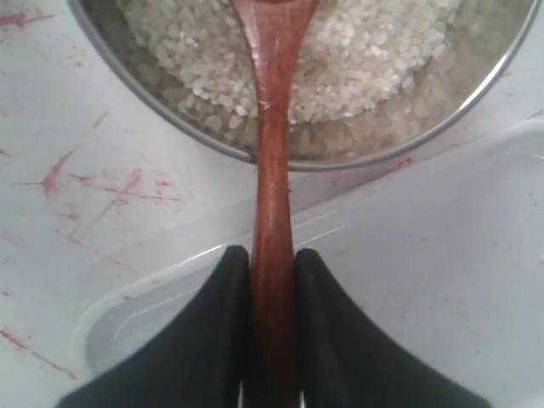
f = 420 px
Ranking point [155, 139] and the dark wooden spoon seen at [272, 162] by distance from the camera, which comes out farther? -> The farther one is point [155, 139].
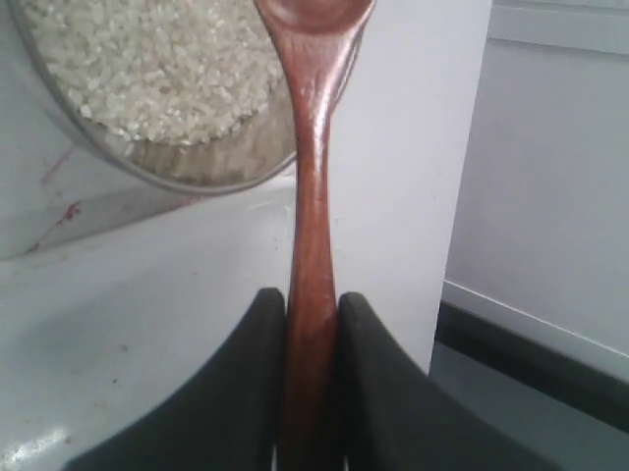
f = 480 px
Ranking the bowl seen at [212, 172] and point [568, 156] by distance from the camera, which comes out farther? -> The farther one is point [568, 156].
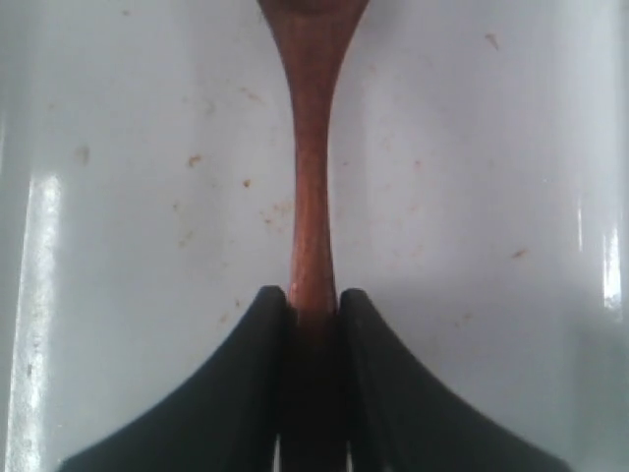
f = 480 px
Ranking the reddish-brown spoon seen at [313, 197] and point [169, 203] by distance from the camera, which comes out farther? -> The farther one is point [169, 203].
